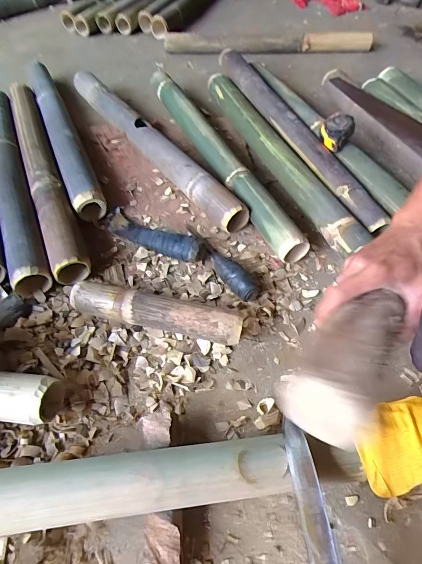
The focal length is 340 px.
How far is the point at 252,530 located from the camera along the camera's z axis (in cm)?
37.7

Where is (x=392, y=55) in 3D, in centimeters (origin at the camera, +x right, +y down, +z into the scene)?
(52.2, -65.1, 97.8)

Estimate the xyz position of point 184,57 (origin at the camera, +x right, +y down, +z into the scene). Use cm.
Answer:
(-8.3, -69.5, 105.2)

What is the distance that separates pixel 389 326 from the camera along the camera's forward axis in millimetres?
307

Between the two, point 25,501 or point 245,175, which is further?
point 245,175

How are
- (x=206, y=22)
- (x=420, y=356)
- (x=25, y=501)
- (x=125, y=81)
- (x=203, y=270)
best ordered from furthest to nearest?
1. (x=206, y=22)
2. (x=125, y=81)
3. (x=203, y=270)
4. (x=25, y=501)
5. (x=420, y=356)

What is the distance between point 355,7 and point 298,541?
145.9cm

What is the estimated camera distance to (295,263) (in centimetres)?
58.0

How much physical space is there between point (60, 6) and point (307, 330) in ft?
5.094

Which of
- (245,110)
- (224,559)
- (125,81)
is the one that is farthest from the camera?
(125,81)

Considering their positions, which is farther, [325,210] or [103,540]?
[325,210]

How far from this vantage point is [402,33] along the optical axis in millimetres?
1044

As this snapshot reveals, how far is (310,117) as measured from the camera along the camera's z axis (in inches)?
28.16

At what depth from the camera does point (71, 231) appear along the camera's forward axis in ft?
1.799

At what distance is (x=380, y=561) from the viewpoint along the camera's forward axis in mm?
361

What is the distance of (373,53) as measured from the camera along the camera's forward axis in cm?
97.6

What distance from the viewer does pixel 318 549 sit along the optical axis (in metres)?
0.296

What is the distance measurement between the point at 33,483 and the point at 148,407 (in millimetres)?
156

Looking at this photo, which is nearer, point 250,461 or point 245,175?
point 250,461

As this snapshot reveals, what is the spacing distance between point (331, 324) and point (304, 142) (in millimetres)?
481

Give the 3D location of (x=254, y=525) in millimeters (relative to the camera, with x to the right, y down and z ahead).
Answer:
(48, 272, 379)

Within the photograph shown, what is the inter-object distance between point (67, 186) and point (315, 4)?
3.646 feet

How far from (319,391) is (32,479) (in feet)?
0.935
